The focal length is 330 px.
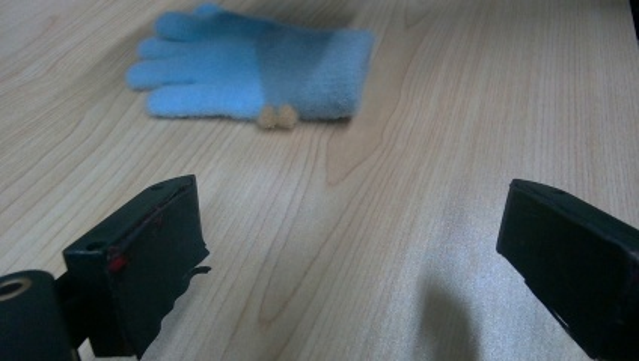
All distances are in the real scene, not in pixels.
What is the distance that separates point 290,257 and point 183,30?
14.8 cm

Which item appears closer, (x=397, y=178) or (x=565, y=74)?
(x=397, y=178)

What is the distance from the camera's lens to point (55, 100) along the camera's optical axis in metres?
0.171

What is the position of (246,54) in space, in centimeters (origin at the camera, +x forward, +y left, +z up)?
(16.8, 3.8, 6.5)

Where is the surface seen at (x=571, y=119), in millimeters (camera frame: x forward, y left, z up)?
(156, -121, 30)

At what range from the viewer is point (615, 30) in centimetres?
19.8

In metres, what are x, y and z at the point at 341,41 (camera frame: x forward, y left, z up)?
(0.164, -0.011, 0.070)

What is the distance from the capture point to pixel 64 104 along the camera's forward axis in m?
0.169

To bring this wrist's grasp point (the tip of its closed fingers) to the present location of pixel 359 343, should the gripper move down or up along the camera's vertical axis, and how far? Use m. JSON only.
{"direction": "down", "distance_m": 0.044}

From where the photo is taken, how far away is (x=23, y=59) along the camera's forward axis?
0.632 feet

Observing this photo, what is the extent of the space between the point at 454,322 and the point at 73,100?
0.206 meters

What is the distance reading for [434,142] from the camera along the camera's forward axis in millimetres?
149

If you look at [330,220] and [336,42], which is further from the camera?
[336,42]

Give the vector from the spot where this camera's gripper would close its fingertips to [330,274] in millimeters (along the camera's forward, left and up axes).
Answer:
(1, 6, -25)

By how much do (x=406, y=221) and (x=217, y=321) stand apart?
7.6cm

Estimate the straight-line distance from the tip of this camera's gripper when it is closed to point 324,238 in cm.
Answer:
1.8

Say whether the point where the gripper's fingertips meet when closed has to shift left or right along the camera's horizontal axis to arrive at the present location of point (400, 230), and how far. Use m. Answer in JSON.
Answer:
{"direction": "right", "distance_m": 0.021}

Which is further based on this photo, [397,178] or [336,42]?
[336,42]

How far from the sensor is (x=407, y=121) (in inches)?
6.18

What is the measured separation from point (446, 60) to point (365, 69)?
2.10 inches

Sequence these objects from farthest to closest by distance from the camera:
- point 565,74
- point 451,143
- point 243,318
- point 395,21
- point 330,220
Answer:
point 395,21, point 565,74, point 451,143, point 330,220, point 243,318

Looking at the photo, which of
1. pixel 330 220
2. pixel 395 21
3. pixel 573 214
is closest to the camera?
pixel 573 214

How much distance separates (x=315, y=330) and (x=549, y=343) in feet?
0.238

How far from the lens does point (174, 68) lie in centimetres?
17.1

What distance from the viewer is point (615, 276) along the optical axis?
0.060 metres

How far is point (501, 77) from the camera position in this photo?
175 millimetres

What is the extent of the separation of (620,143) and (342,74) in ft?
0.424
